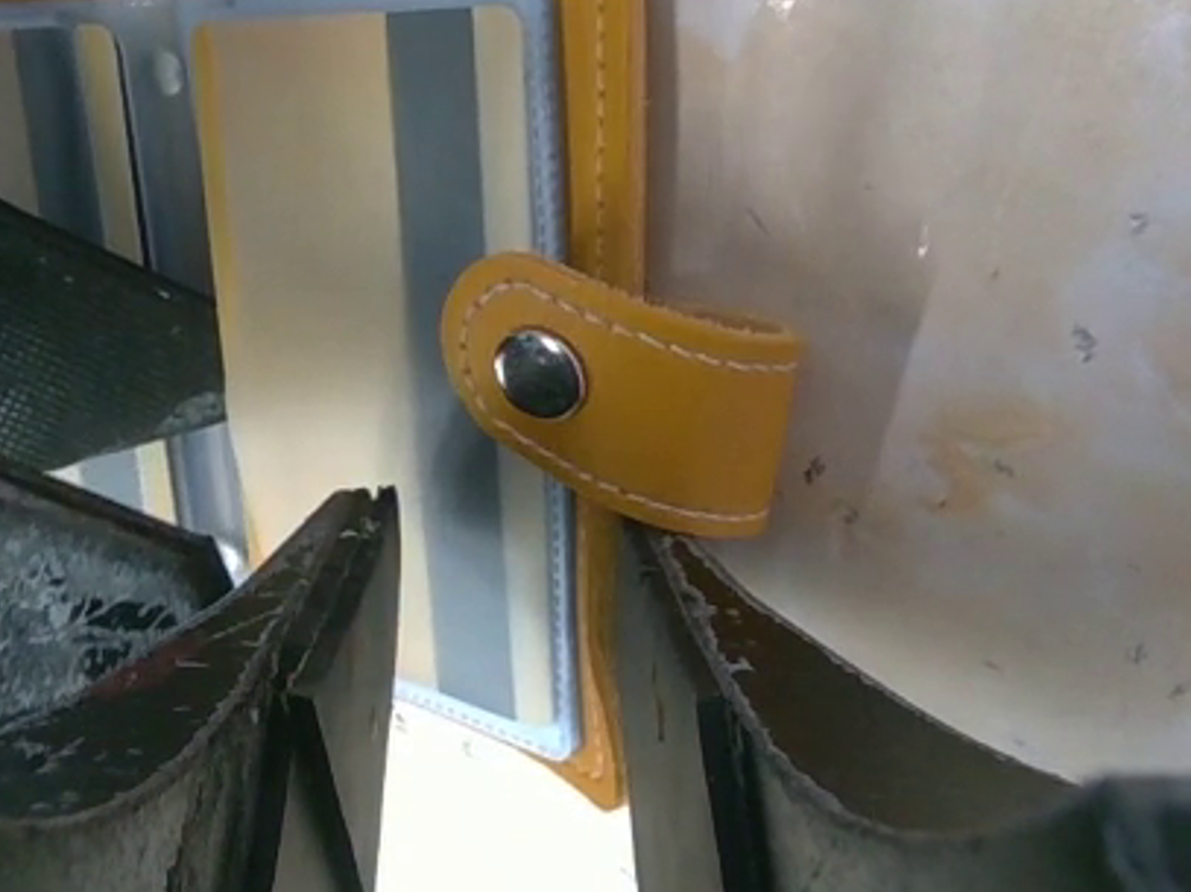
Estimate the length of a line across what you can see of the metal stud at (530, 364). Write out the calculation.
Real span ≈ 1.1 cm
Edges: (505, 339), (575, 410)
Span in pixels = √((575 − 505)² + (410 − 339)²) = 100 px
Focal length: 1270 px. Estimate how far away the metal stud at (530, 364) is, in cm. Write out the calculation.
Depth = focal length × real span / span in pixels = 1270 × 1.1 / 100 = 14.0 cm
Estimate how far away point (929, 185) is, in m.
0.121
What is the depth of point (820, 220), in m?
0.129
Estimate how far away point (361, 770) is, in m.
0.118
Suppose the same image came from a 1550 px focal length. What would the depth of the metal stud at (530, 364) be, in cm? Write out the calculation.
Depth = focal length × real span / span in pixels = 1550 × 1.1 / 100 = 17.1 cm
